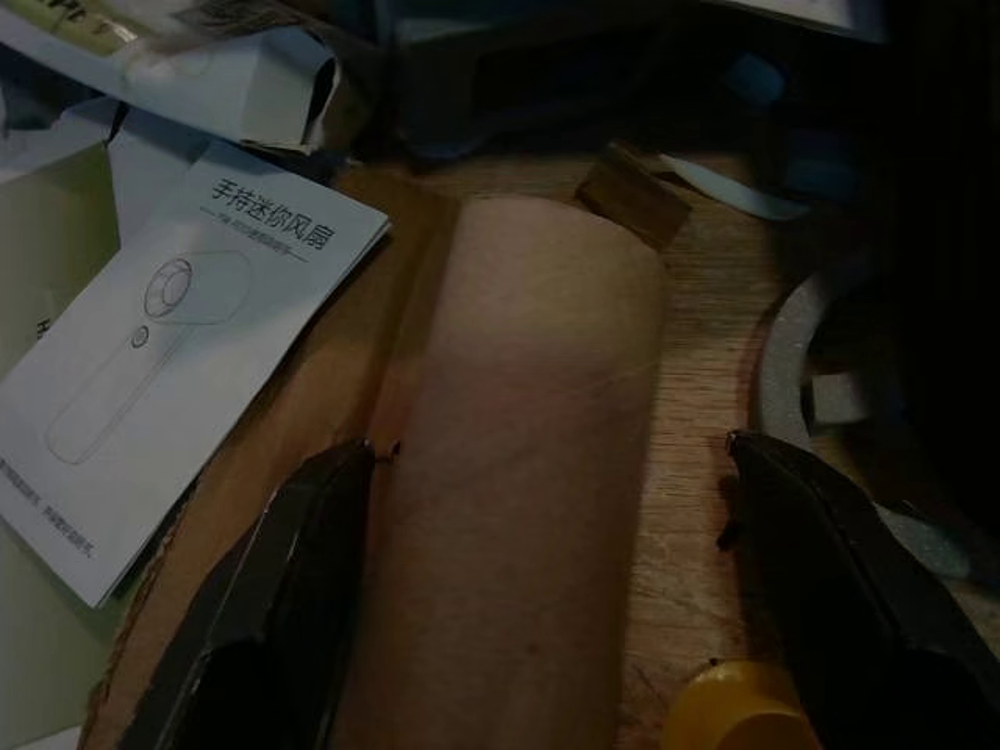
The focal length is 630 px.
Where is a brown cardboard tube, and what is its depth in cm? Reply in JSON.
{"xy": [488, 647], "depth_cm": 8.4}
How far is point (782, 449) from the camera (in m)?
0.093
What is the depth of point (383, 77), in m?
0.133
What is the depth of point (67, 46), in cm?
13.0
